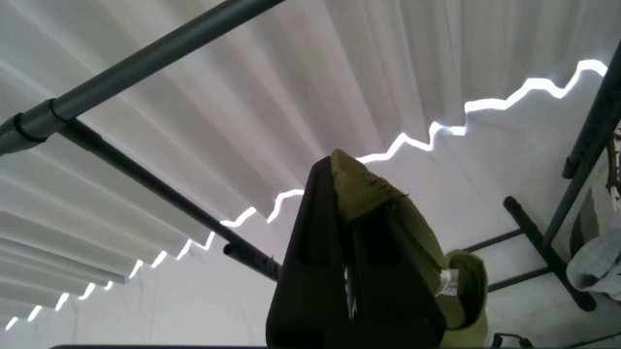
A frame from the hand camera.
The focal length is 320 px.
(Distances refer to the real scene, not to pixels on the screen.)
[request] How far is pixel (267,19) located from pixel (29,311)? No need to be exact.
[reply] 2.13 meters
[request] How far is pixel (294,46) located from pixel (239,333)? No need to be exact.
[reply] 1.17 meters
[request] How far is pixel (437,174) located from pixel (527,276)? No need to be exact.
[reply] 0.50 meters
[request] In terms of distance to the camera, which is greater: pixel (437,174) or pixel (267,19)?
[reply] Pixel (437,174)
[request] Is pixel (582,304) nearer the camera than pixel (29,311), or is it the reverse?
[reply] Pixel (582,304)
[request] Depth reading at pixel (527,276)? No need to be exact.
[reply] 1.03 meters
